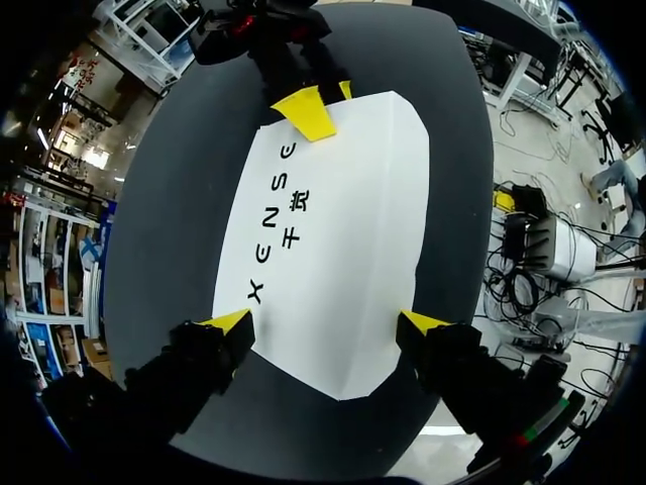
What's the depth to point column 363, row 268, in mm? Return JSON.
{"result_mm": 106}
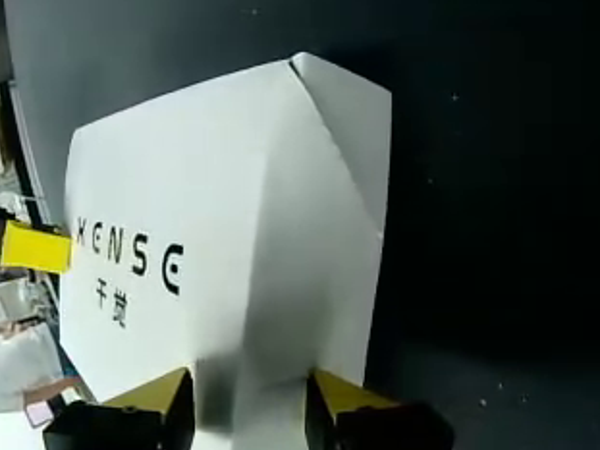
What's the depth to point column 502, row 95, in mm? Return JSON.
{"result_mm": 94}
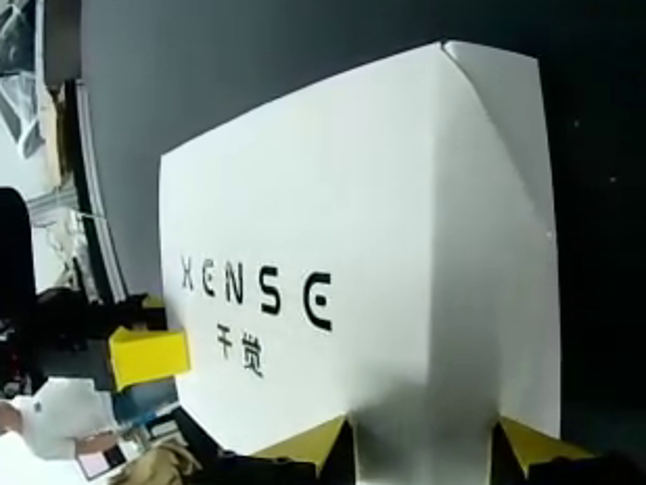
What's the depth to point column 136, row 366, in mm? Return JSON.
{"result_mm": 229}
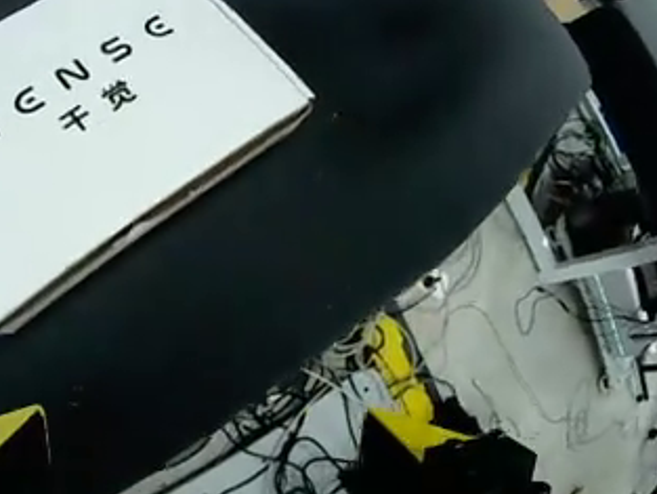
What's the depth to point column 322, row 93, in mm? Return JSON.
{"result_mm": 280}
